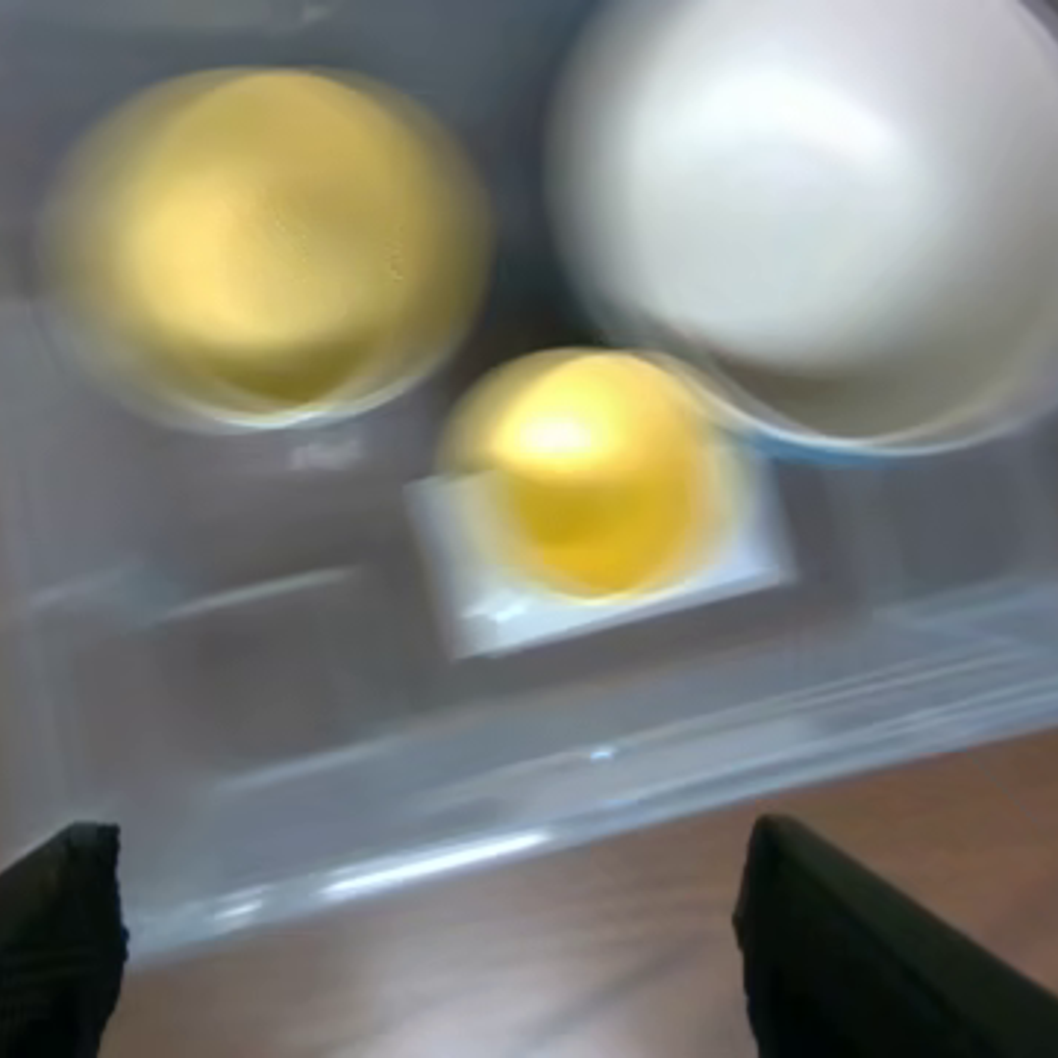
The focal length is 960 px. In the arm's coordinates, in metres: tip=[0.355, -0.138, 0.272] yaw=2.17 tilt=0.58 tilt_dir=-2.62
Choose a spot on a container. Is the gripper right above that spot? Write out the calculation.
Container: at (204, 680)
Spot straight below the gripper: (370, 704)
Gap right in the picture ≈ -0.066 m
Gap up in the picture ≈ 0.009 m
Picture right, in the arm's axes = (cos(yaw), sin(yaw)) = (cos(2.17), sin(2.17)) = (-0.564, 0.826)
Picture up, in the arm's axes = (-sin(yaw), cos(yaw)) = (-0.826, -0.564)
Move = gap right × picture right + gap up × picture up = -0.066 × (-0.564, 0.826) + 0.009 × (-0.826, -0.564) = (0.030, -0.060) m
Goal = tip + move = (0.355, -0.138) + (0.030, -0.060) = (0.385, -0.198) m
Length of the move = √(0.030² + (-0.060)²) = 0.067 m
Lined up (within 0.02 m)? 0.067 ≥ 0.02, so no
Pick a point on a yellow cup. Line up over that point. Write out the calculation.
Yellow cup: at (589, 445)
Spot straight below the gripper: (370, 704)
Gap right in the picture ≈ 0.078 m
Gap up in the picture ≈ 0.097 m
Picture right, in the arm's axes = (cos(yaw), sin(yaw)) = (cos(2.17), sin(2.17)) = (-0.564, 0.826)
Picture up, in the arm's axes = (-sin(yaw), cos(yaw)) = (-0.826, -0.564)
Move = gap right × picture right + gap up × picture up = 0.078 × (-0.564, 0.826) + 0.097 × (-0.826, -0.564) = (-0.124, 0.010) m
Goal = tip + move = (0.355, -0.138) + (-0.124, 0.010) = (0.231, -0.128) m
Length of the move = √((-0.124)² + 0.010²) = 0.124 m
Lined up already (within 0.02 m)? 0.124 ≥ 0.02, so no
